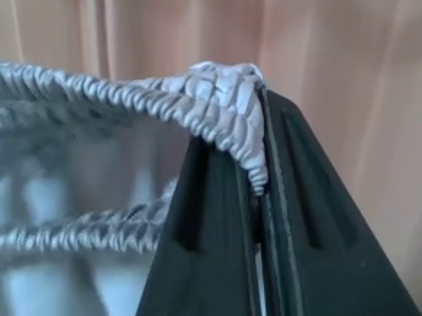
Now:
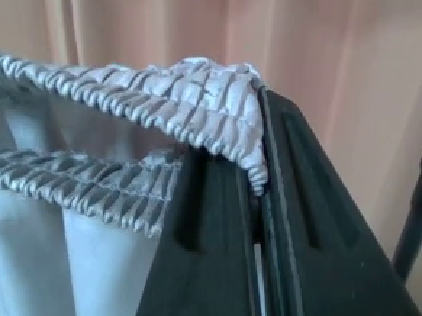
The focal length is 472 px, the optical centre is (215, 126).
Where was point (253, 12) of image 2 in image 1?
[287, 42]
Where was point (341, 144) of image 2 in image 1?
[373, 179]
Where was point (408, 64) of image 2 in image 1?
out of view
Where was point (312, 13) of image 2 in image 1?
[348, 46]
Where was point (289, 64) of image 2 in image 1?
[322, 96]
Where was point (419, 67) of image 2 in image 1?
out of view
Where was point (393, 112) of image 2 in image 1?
out of view
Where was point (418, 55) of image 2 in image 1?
out of view
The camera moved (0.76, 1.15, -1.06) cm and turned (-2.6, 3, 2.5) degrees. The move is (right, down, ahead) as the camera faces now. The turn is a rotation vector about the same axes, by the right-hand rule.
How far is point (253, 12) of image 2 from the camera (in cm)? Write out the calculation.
Match in image 1: (287, 42)
Lens distortion: small
Corrected for the turn = (287, 42) rotated by (2.6, -3, -2.5) degrees = (258, 18)
Parallax in y = 18 - 12 = 6 px, too small to triangulate
Depth: about 71.3 cm
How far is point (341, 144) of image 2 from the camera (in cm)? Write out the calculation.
Match in image 1: (373, 179)
Lens distortion: small
Corrected for the turn = (373, 179) rotated by (2.6, -3, -2.5) degrees = (347, 150)
Parallax in x = 347 - 341 = 6 px, too small to triangulate
Depth: about 79.3 cm
